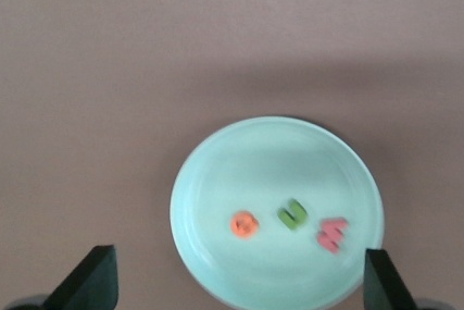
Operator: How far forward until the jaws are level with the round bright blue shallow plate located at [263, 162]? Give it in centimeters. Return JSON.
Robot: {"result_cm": 24.1}
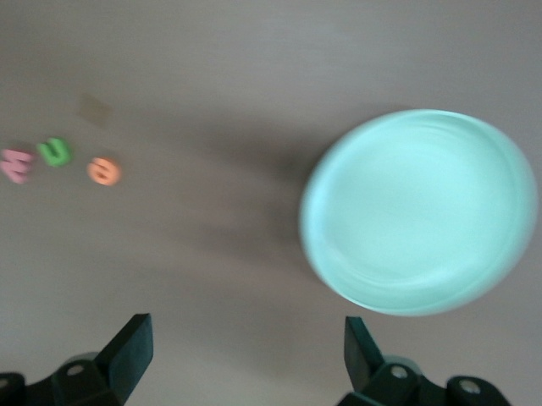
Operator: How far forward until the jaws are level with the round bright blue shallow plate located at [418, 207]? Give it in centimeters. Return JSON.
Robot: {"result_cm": 15.2}
